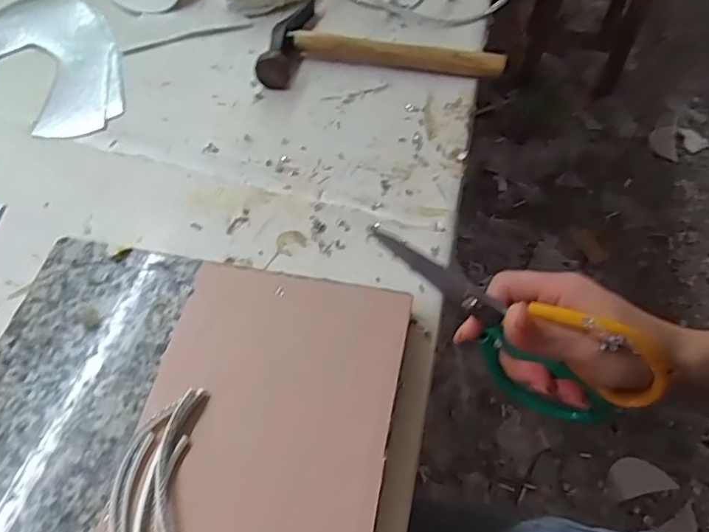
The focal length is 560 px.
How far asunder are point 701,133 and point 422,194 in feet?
5.14

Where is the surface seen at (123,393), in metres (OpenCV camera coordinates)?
(-0.153, 0.084, 0.356)

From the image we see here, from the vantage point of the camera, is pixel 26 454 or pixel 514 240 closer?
pixel 26 454

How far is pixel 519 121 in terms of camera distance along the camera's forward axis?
63.17 inches

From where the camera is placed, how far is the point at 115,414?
34.8cm

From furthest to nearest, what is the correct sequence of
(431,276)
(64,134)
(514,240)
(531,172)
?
(531,172)
(514,240)
(64,134)
(431,276)

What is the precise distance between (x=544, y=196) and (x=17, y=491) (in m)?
1.37

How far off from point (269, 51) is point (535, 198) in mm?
1056

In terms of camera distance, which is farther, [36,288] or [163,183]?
[163,183]

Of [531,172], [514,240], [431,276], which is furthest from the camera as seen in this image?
[531,172]

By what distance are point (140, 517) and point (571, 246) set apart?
1.27m

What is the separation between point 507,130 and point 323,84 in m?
1.14

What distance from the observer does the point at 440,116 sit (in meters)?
0.55

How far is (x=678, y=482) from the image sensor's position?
41.29 inches

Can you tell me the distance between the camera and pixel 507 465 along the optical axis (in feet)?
3.47

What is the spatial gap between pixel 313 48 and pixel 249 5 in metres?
0.11

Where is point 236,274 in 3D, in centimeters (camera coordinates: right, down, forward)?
(-8.9, 0.7, 41.4)

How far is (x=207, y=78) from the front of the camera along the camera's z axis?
0.59m

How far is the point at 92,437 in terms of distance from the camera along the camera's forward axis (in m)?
0.34

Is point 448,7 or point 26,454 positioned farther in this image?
point 448,7

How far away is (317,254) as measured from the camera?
45.6cm

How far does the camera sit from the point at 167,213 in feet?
1.56

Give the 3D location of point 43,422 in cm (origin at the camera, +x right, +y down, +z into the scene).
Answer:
(-20.1, 10.1, 34.4)
